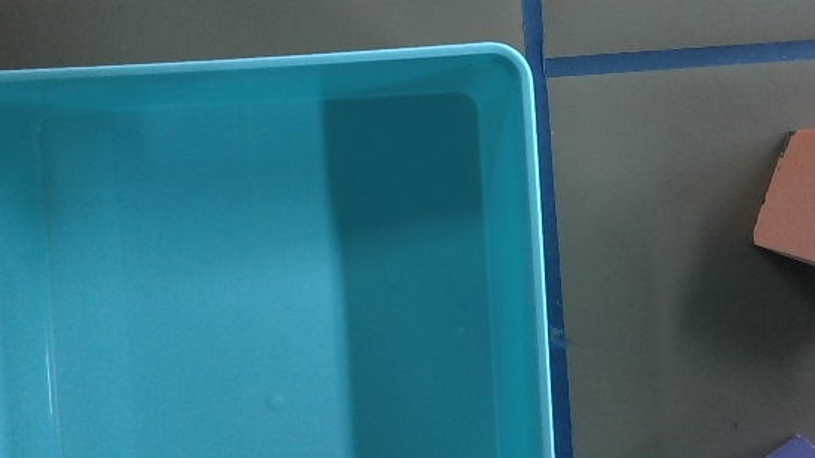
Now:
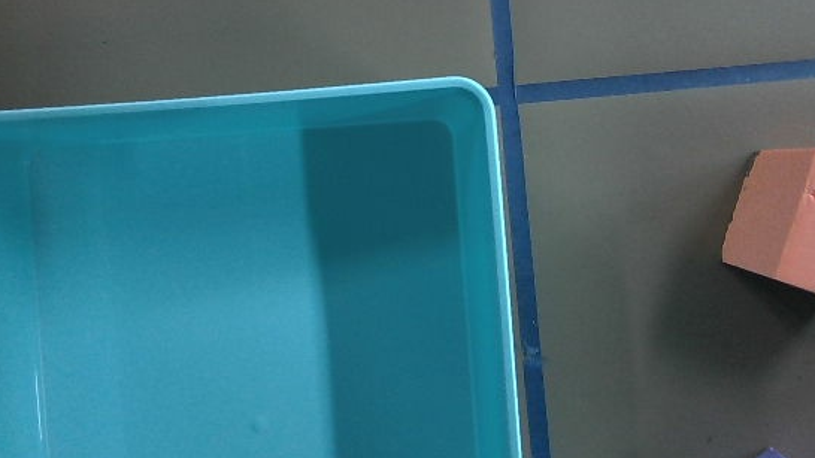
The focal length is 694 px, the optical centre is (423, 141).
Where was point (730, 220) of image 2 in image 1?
[763, 201]
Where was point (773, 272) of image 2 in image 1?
[811, 254]
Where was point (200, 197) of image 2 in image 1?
[217, 169]
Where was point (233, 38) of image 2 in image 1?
[252, 4]
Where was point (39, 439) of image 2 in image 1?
[49, 413]
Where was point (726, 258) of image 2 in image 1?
[757, 241]
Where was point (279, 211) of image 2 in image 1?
[298, 184]
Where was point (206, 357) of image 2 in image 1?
[221, 332]
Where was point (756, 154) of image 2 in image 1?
[791, 133]
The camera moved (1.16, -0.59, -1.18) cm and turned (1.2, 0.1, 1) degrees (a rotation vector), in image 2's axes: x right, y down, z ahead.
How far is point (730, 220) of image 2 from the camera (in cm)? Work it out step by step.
In image 1: (763, 201)
Lens distortion: small
Corrected for the turn = (763, 201) rotated by (-1.2, -0.1, -1) degrees = (763, 210)
Shift in x = 763 - 730 = 33 px
Pixels from centre = 763 - 423 = 340 px
Depth = (focal length * move right - pixels from centre * move ahead) / shift = (694 * 1.16 - 340 * (-1.18)) / 33 = (805.04 - (-401.2)) / 33 = 1206.24 / 33 = 36.6 cm
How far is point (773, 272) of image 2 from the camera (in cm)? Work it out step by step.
In image 1: (811, 254)
Lens distortion: small
Corrected for the turn = (811, 254) rotated by (-1.2, -0.1, -1) degrees = (813, 262)
Shift in x = 813 - 773 = 40 px
Pixels from centre = 813 - 423 = 390 px
Depth = (focal length * move right - pixels from centre * move ahead) / shift = (694 * 1.16 - 390 * (-1.18)) / 40 = (805.04 - (-460.2)) / 40 = 1265.24 / 40 = 31.6 cm
